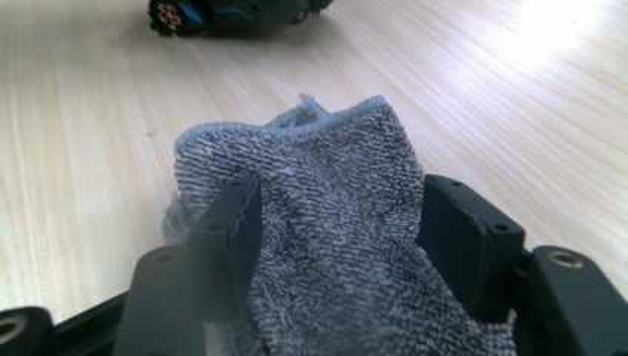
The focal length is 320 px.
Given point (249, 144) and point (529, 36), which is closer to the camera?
point (249, 144)

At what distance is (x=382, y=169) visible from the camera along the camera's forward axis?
11.6 cm

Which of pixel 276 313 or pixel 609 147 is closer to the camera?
pixel 276 313

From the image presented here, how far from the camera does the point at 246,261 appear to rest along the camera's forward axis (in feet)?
0.257

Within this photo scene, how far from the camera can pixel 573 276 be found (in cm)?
5.8

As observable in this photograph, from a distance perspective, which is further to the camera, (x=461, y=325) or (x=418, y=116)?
(x=418, y=116)

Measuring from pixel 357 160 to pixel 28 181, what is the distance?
0.164m

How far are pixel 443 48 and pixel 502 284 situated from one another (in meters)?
0.195

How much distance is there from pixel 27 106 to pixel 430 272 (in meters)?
0.239

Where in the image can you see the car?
(222, 12)

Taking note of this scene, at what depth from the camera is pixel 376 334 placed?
0.291ft

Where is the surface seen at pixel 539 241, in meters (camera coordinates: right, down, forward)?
(0.097, 0.027, 0.137)

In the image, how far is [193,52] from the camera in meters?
0.222

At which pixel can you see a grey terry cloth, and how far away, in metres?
[333, 171], 0.115 metres

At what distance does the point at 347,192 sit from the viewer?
0.374 feet

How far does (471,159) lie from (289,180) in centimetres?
10.7

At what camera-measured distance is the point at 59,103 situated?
193mm

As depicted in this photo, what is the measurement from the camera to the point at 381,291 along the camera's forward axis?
3.69 inches

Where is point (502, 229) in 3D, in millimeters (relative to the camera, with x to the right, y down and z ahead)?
(41, 11, 69)
